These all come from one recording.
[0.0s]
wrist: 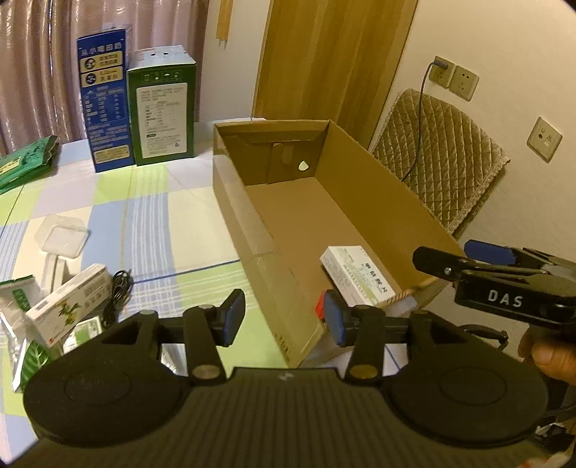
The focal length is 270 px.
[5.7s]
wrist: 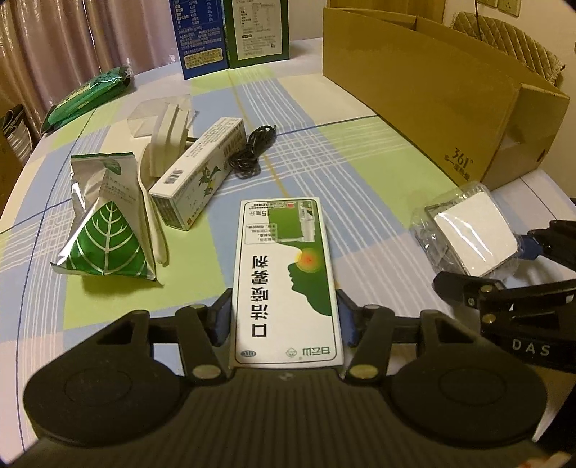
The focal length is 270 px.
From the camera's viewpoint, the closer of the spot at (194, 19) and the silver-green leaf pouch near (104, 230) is the silver-green leaf pouch near (104, 230).
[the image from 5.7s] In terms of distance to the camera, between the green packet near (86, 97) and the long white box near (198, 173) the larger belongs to the green packet.
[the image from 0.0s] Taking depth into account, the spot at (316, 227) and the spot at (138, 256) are 11.1 inches apart.
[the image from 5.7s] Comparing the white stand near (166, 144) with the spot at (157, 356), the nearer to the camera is the spot at (157, 356).
